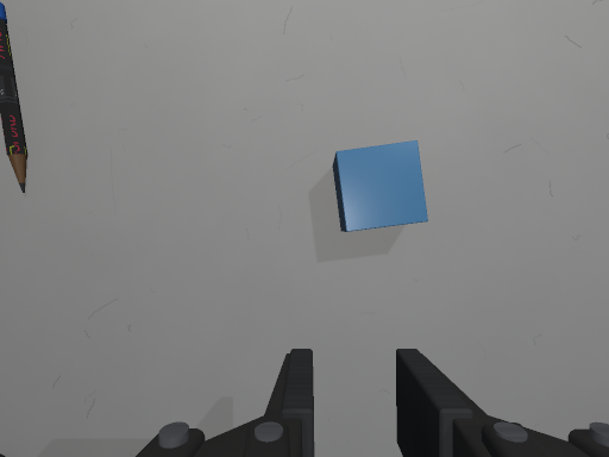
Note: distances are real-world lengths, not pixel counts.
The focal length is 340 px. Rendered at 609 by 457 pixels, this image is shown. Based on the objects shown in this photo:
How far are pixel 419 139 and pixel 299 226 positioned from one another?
89mm

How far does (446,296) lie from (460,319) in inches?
0.62

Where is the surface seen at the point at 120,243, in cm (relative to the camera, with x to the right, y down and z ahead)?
(-11.4, 0.9, 21.3)

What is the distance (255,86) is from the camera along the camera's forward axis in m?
0.210

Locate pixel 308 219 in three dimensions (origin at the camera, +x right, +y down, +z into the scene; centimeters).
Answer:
(0.3, -0.5, 20.9)

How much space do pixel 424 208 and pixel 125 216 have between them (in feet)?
0.573

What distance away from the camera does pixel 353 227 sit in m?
0.168

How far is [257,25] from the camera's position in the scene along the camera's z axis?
0.210 metres

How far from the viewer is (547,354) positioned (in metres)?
0.203

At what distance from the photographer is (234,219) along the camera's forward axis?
0.690 ft

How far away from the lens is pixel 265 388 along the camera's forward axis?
0.209 metres

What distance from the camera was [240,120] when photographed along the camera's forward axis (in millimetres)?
210

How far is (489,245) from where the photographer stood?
20.4cm

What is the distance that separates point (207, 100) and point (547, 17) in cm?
20.8
